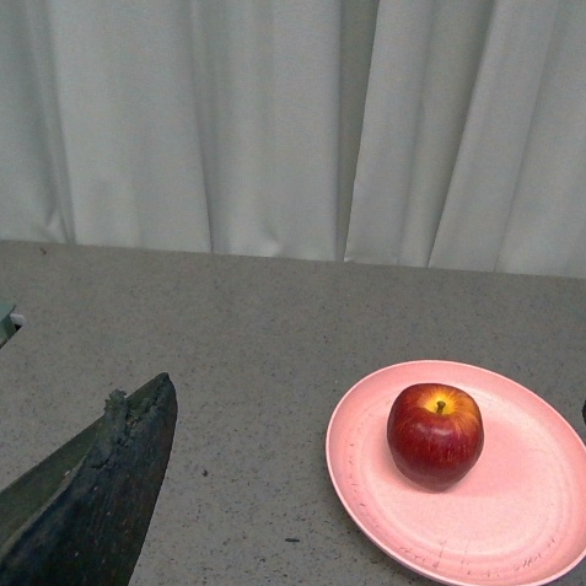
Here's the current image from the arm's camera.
How far do the arm's fingertips sit from the plate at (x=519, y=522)? Measure in mm.
350 millimetres, roughly.
how far forward along the tool axis is the apple relative to the finger tips
Measure in mm.
That'd be 198 millimetres.
What left/right and up/down correction puts the apple dead ahead of the jaws? Measure in mm.
You'd go 69 millimetres right and 202 millimetres down.
